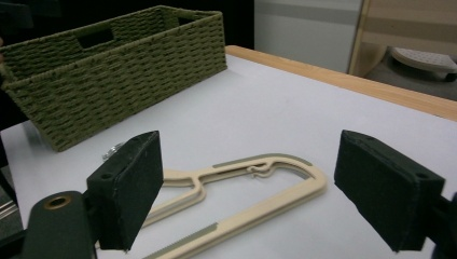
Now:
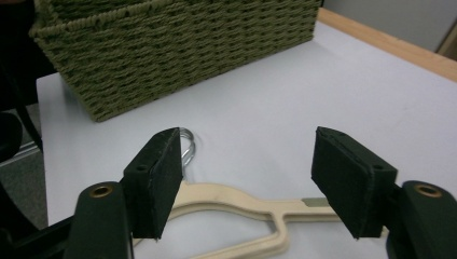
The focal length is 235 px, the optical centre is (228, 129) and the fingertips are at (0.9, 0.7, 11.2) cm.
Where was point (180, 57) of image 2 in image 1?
[122, 93]
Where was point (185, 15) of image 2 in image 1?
[120, 62]
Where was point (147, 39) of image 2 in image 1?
[93, 82]
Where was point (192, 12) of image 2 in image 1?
[125, 60]
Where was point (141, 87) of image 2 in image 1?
[94, 119]
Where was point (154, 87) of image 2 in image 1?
[104, 118]
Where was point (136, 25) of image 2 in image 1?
[83, 73]
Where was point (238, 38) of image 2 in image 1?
[166, 74]
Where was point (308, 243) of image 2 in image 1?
[220, 192]
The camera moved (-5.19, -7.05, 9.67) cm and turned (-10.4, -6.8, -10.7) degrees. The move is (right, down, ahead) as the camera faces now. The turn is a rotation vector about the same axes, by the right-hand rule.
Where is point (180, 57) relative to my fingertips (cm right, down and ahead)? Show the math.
In image 1: (122, 93)
Lens distortion: small
Without the rotation = (122, 93) rotated by (10.4, 6.8, 10.7) degrees = (162, 33)
Shift in y = 33 - 57 = -24 px
Pixels from centre = 33 - 129 = -96 px
Depth = (focal length * move down - pixels from centre * move ahead) / shift = (235 * (-7.05) - (-96) * 9.67) / (-24) = (-1656.75 - (-928.32)) / (-24) = -728.43 / (-24) = 30.4 cm
Right of the camera = (x - centre x) * depth / focal length = (180 - 228) * 30.4 / 235 = -6.2 cm
Down from the camera = (y - centre y) * depth / focal length = (57 - 129) * 30.4 / 235 = -9.3 cm
Offset = (right, down, depth) - fingertips = (-6.2, -9.3, 30.4) - (0.9, 0.7, 11.2) = (-7.1, -10.0, 19.2) cm
Between the fingers? no
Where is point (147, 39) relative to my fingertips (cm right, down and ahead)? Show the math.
In image 1: (93, 82)
Lens distortion: small
Without the rotation = (93, 82) rotated by (10.4, 6.8, 10.7) degrees = (136, 17)
Shift in y = 17 - 39 = -22 px
Pixels from centre = 17 - 129 = -112 px
Depth = (focal length * move down - pixels from centre * move ahead) / shift = (235 * (-7.05) - (-112) * 9.67) / (-22) = (-1656.75 - (-1083.04)) / (-22) = -573.71 / (-22) = 26.1 cm
Right of the camera = (x - centre x) * depth / focal length = (147 - 228) * 26.1 / 235 = -9.0 cm
Down from the camera = (y - centre y) * depth / focal length = (39 - 129) * 26.1 / 235 = -10.0 cm
Offset = (right, down, depth) - fingertips = (-9.0, -10.0, 26.1) - (0.9, 0.7, 11.2) = (-9.9, -10.7, 14.9) cm
Between the fingers? no
